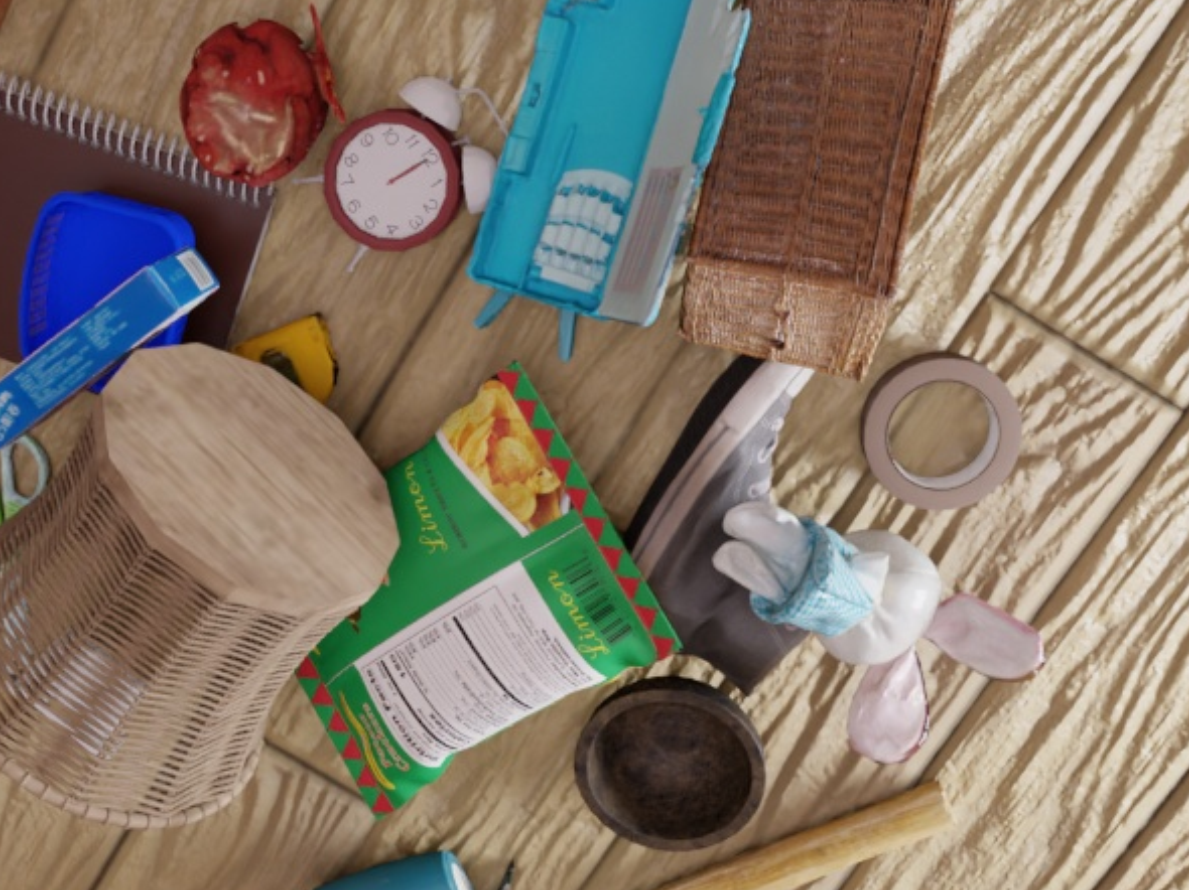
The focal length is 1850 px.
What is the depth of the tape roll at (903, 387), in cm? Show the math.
Endpoints: (860, 431), (1022, 431)
Physical size ≈ 9.9 cm
Size in the image = 1022 − 860 = 162 px
Distance from the camera = focal length × physical size / size in the image = 1850 × 9.9 / 162 = 113.1 cm
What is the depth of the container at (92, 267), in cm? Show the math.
Endpoints: (26, 248), (193, 247)
Physical size ≈ 10.2 cm
Size in the image = √((193 − 26)² + (248 − 247)²) = 167 px
Distance from the camera = focal length × physical size / size in the image = 1850 × 10.2 / 167 = 113.0 cm
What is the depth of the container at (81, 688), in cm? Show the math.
Endpoints: (24, 657), (128, 716)
Physical size ≈ 7.8 cm
Size in the image = √((128 − 24)² + (716 − 657)²) = 120 px
Distance from the camera = focal length × physical size / size in the image = 1850 × 7.8 / 120 = 120.2 cm
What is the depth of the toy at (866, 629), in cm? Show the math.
Endpoints: (736, 505), (919, 747)
Physical size ≈ 17.6 cm
Size in the image = √((919 − 736)² + (747 − 505)²) = 303 px
Distance from the camera = focal length × physical size / size in the image = 1850 × 17.6 / 303 = 107.5 cm
